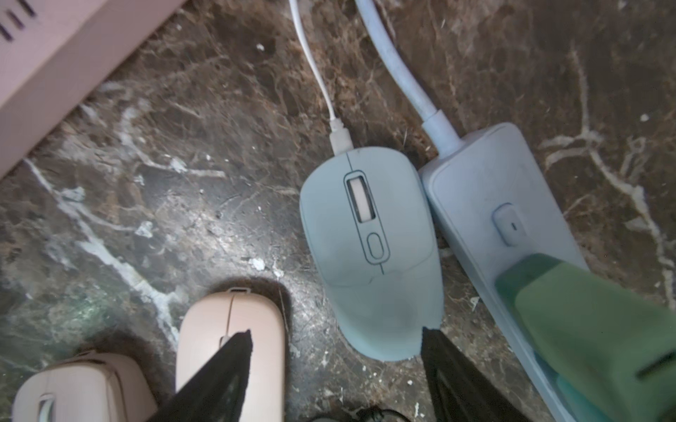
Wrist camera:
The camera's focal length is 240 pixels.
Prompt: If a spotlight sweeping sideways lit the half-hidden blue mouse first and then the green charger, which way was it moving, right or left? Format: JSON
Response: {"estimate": "right"}

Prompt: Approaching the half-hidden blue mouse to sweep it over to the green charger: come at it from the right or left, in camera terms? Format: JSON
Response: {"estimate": "left"}

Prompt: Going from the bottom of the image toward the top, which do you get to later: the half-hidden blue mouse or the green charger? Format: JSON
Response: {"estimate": "the half-hidden blue mouse"}

